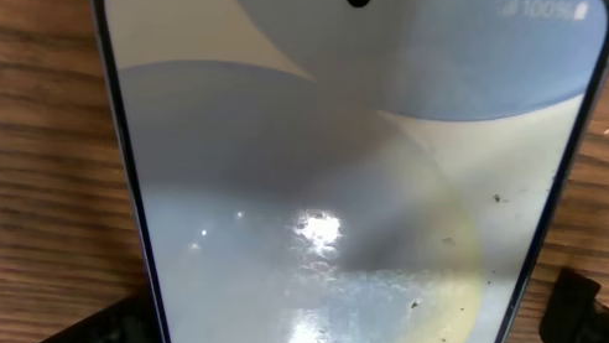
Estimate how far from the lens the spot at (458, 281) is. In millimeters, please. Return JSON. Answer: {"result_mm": 82}
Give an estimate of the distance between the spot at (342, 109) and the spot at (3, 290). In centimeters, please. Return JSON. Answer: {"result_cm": 9.3}
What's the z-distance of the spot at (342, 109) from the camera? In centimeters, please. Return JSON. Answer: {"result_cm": 6.4}
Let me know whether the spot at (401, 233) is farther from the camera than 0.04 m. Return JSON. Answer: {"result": true}
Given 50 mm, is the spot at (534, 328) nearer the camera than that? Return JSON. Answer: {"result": false}
